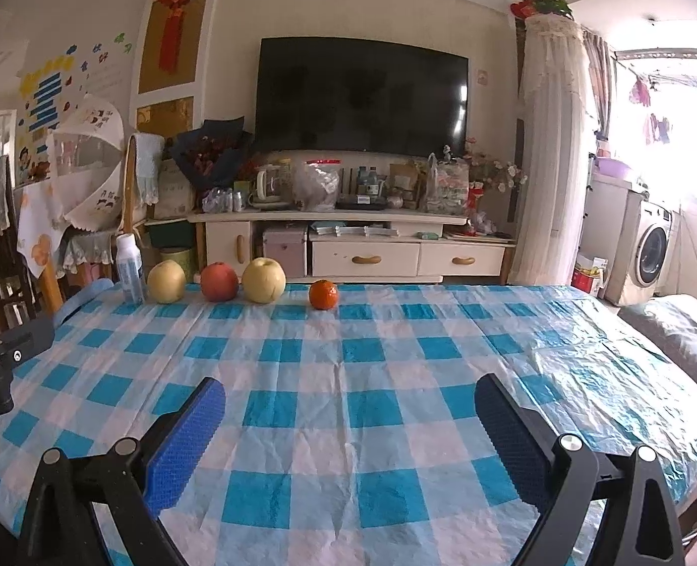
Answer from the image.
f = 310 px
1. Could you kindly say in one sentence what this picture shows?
The picture shows a robot gripper's view across a checkered table with fruit on it in a lived-in room.
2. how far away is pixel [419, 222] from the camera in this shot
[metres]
Approximately 1.58 meters
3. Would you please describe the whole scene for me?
A table with a blue and white checkered cover fills the foreground, with a white bottle and a row of fruit along its far side and two dark gripper fingers at the near edge. Behind it, a large dark television is on the wall above a cream cabinet crowded with household items. A pale curtain and a front-loading washing machine are on the right, near a bright window area.
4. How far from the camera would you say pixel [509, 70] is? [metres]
Approximately 1.50 meters
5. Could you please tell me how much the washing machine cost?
I'm sorry, but I can't tell the washing machine's price from a photo.
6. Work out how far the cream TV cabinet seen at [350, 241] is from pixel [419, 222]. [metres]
Approximately 0.39 meters
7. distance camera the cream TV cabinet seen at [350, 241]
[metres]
Approximately 1.54 meters
